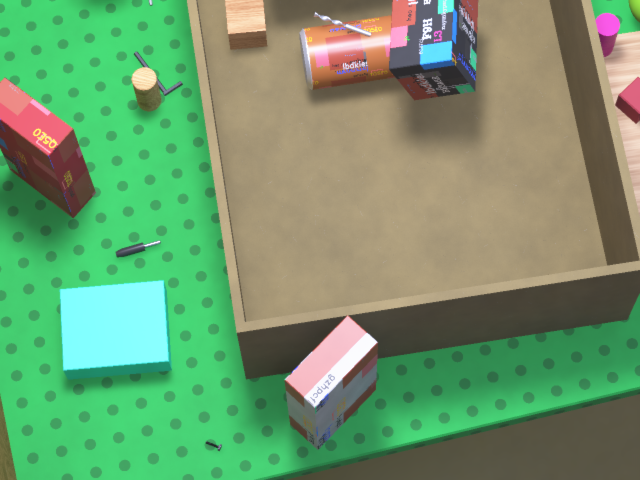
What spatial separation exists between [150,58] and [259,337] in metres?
0.407

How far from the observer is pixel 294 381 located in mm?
1817

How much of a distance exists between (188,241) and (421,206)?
0.817 ft

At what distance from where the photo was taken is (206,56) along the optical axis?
2117 millimetres

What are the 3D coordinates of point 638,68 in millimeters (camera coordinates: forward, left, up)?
(2106, -345, 186)

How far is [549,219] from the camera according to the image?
2050 millimetres

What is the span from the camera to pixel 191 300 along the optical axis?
6.658 feet

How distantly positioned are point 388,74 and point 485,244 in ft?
0.685

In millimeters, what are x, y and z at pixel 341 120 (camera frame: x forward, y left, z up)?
(2090, -23, 129)

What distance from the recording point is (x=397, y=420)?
1.984 meters

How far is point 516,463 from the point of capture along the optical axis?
9.389ft

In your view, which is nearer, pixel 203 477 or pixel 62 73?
pixel 203 477

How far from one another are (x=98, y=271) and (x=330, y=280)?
0.244m

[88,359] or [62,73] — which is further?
[62,73]

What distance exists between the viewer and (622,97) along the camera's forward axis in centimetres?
206.3

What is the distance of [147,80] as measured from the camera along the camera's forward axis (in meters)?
2.048
